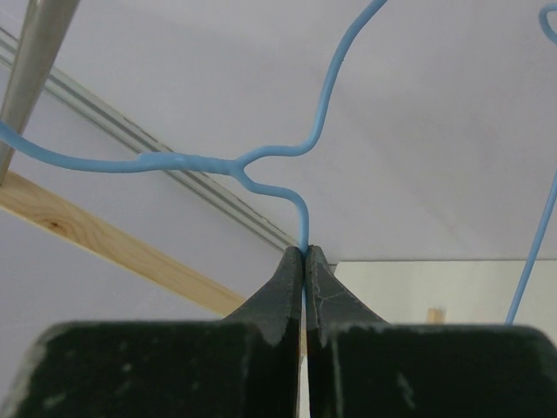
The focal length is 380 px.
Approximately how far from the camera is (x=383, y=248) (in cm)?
69.3

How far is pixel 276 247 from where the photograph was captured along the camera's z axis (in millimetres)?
838

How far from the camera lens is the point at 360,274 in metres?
0.760

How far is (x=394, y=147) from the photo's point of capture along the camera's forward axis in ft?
1.474

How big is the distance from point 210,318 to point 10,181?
532 mm

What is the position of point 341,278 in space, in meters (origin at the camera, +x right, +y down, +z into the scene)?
(0.136, 0.148, 0.798)

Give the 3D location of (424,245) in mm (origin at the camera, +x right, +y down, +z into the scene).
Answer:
(248, 61, 620)

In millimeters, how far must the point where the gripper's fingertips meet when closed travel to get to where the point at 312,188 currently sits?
472

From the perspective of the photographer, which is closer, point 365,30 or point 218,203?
point 365,30

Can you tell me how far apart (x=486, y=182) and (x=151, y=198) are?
543 millimetres

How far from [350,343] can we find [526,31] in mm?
339

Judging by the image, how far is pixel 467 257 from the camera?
590 millimetres

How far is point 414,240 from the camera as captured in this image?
618 millimetres

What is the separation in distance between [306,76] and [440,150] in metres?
0.174

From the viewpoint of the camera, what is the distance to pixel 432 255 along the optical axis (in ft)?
2.080

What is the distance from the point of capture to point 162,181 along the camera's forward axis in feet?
2.327

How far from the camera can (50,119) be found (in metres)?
0.614

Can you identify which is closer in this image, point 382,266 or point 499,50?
point 499,50

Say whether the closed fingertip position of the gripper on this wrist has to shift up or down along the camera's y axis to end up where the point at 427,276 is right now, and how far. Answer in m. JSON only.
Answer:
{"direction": "down", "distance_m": 0.100}

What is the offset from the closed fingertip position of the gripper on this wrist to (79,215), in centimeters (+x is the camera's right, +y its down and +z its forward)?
(-15.6, -1.2, 13.8)

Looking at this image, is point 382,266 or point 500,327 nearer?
point 500,327

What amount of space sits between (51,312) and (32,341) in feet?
0.149

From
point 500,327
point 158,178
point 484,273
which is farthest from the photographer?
point 158,178

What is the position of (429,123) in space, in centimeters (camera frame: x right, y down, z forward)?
(16.3, -9.3, 39.4)

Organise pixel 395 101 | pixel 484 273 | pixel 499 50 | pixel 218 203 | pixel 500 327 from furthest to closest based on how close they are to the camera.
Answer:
pixel 218 203, pixel 484 273, pixel 395 101, pixel 499 50, pixel 500 327

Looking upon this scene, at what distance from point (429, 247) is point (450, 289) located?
76mm

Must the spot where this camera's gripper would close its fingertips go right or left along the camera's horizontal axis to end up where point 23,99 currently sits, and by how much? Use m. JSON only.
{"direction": "left", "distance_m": 0.104}
